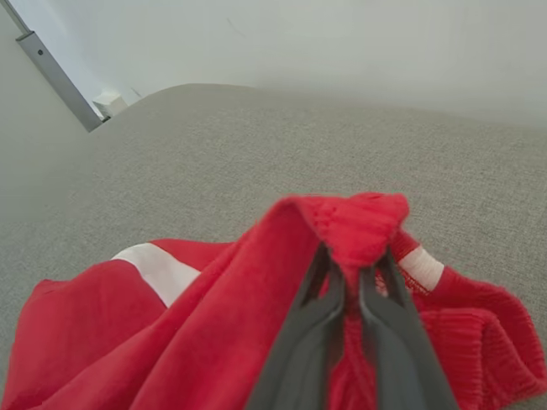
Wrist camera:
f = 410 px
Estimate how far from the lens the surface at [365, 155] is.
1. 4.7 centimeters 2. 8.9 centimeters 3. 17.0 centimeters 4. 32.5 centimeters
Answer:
4. 32.5 centimeters
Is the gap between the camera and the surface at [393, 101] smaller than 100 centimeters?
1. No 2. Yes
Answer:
2. Yes
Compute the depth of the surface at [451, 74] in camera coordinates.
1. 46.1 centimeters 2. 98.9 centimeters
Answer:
1. 46.1 centimeters
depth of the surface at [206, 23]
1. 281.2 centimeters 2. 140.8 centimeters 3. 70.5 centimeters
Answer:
3. 70.5 centimeters
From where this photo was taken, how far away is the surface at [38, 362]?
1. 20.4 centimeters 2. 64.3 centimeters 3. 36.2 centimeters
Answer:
1. 20.4 centimeters
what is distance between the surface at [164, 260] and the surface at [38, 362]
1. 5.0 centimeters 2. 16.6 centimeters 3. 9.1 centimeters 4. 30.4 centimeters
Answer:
3. 9.1 centimeters
